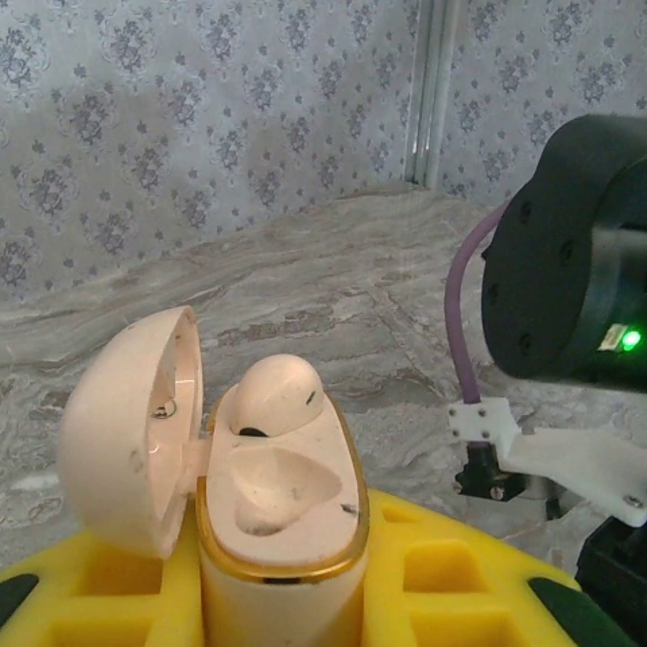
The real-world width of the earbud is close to fifteen millimetres.
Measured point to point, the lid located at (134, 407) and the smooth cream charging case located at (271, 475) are twenty-four millimetres apart.
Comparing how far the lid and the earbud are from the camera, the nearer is the lid.
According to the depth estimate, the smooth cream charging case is seventy-four millimetres from the camera.
